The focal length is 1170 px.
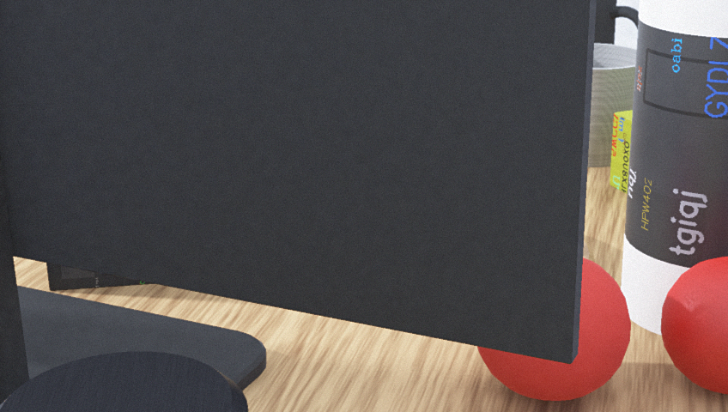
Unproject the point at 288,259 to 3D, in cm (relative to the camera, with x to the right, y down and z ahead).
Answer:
(-2.9, 2.1, 44.9)

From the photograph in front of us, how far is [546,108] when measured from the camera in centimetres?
38.4

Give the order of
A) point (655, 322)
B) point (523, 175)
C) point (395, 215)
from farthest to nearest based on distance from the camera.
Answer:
point (655, 322) → point (395, 215) → point (523, 175)

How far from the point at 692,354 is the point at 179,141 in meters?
0.243

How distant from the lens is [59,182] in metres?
0.487

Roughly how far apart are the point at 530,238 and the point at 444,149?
0.043 m

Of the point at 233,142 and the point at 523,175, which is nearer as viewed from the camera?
the point at 523,175

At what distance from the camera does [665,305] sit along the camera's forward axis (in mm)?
536

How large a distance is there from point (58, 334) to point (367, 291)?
0.215m

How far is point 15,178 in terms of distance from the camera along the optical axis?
49.7 centimetres

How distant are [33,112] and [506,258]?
207 millimetres

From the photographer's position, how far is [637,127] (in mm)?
583

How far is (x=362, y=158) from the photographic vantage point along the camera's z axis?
1.380 ft

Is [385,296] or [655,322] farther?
[655,322]

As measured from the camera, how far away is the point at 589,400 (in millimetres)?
534

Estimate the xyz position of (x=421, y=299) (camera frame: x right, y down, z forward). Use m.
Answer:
(0.021, 0.034, 0.429)

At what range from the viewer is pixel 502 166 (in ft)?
1.305

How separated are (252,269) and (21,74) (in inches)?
4.95

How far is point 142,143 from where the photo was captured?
462 millimetres

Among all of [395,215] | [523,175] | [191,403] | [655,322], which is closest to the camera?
[191,403]

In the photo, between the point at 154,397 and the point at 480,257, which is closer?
the point at 154,397

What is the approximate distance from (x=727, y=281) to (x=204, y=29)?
0.833 ft

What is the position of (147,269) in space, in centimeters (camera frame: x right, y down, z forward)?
(-8.9, 2.6, 48.2)
